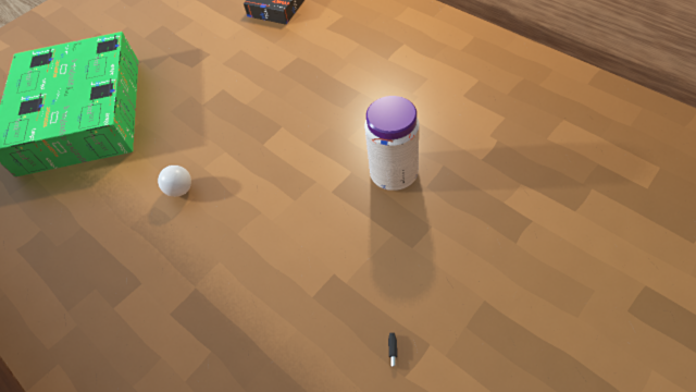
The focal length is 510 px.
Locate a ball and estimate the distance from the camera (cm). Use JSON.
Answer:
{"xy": [174, 181], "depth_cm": 67.8}

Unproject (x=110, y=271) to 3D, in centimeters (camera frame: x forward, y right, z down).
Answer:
(65.2, -30.3, 9.7)

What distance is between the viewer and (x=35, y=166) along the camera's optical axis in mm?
752

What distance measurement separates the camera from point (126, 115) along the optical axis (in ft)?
2.54

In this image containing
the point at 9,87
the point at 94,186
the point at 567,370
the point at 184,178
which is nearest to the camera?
the point at 567,370

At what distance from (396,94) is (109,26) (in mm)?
567

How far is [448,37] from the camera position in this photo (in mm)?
841

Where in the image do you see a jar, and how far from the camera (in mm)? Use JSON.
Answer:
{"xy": [393, 142], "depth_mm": 597}

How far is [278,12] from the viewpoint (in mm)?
888

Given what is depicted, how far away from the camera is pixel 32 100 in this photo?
30.09 inches

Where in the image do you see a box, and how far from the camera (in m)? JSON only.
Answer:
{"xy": [274, 1], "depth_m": 0.899}

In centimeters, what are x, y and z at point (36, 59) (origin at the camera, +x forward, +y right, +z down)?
(82.1, -49.5, -21.6)

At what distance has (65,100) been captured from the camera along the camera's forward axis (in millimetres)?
756

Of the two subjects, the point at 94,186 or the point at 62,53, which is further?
the point at 62,53

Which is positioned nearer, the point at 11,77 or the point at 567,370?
the point at 567,370

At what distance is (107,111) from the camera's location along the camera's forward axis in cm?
73.4

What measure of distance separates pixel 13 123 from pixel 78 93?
0.10m

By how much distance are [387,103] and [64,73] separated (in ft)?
1.71

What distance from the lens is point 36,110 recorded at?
751 millimetres

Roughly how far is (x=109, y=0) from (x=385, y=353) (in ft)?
2.87
